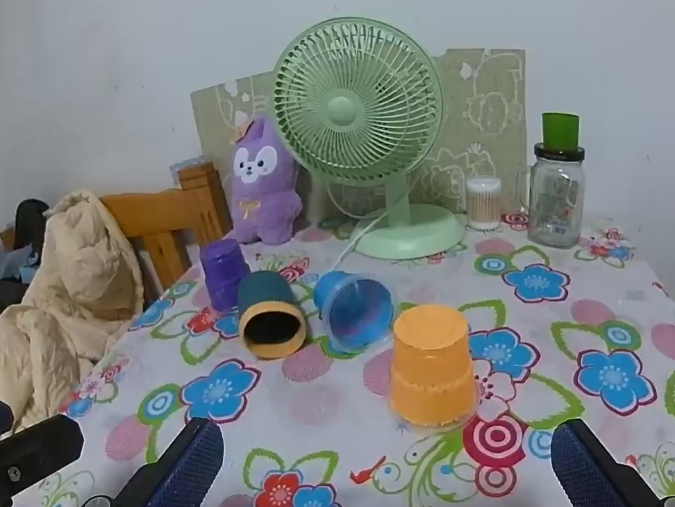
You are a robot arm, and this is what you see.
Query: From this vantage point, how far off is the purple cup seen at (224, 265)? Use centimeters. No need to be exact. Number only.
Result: 44
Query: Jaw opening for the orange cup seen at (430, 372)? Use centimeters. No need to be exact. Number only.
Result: 6
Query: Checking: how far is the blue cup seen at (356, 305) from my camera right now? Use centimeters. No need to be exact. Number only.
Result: 43
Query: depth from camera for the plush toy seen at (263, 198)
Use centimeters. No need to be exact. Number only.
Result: 60
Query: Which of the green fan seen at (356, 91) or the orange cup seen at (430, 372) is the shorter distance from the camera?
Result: orange cup
